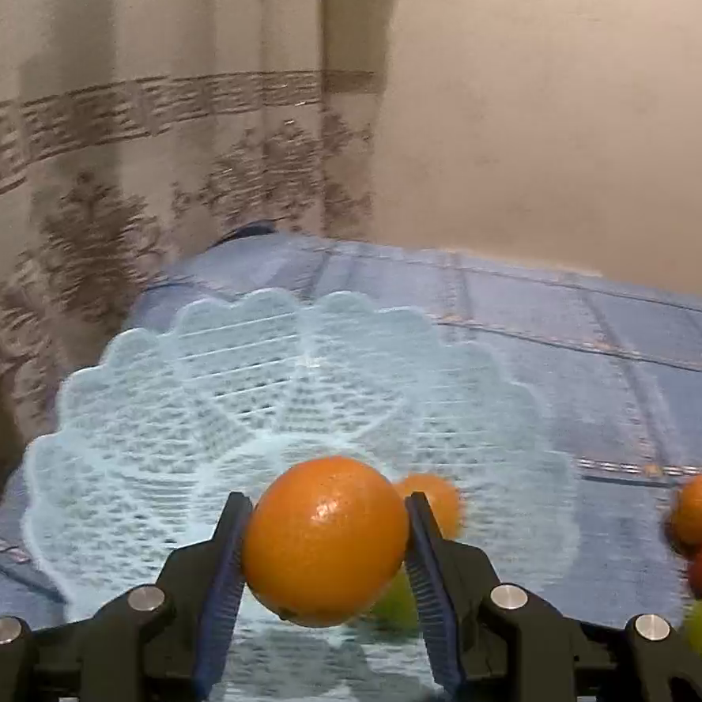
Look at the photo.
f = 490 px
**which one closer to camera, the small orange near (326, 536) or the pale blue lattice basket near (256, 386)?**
The small orange.

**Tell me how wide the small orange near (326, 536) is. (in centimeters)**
Approximately 3.3 centimeters.

